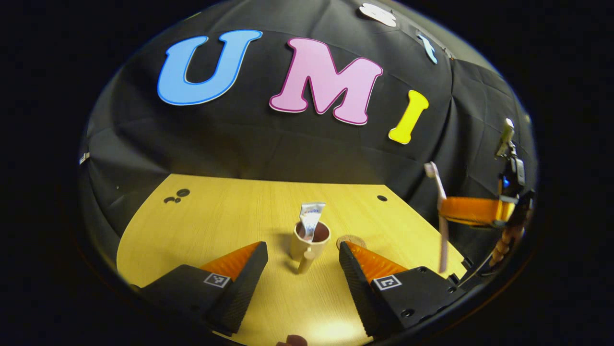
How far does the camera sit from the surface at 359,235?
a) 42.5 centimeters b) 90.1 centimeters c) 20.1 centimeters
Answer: a
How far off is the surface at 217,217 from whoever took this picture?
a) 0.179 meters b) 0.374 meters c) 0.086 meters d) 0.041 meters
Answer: b
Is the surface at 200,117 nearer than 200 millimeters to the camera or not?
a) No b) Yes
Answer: a
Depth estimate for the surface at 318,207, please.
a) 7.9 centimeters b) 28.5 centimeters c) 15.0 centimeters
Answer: b
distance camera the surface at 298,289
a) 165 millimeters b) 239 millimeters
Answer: b
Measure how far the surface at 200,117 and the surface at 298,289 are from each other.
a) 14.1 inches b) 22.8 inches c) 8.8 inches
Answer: b
